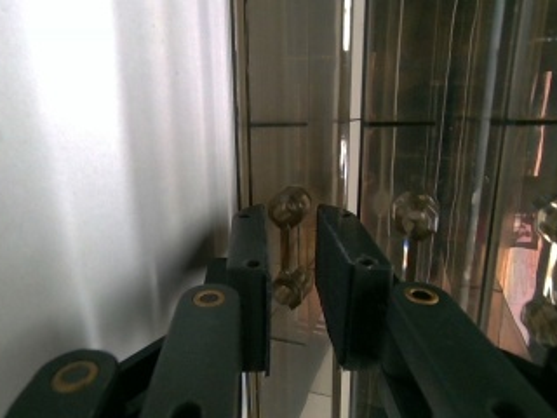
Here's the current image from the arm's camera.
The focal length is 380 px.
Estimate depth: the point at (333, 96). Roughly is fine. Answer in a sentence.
Its depth is about 4 inches.
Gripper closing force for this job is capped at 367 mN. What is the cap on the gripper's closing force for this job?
367 mN
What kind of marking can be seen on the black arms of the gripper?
They have gold-coloured rings around round holes.
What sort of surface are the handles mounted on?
Shiny, reflective panels
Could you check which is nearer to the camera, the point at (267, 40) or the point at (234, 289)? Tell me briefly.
Going with the point at (234, 289).
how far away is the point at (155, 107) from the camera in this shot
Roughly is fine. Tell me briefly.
Looks like 3 inches.
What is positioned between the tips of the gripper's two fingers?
A handle with round ends
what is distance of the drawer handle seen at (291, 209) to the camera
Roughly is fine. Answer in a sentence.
It's 4 inches away.
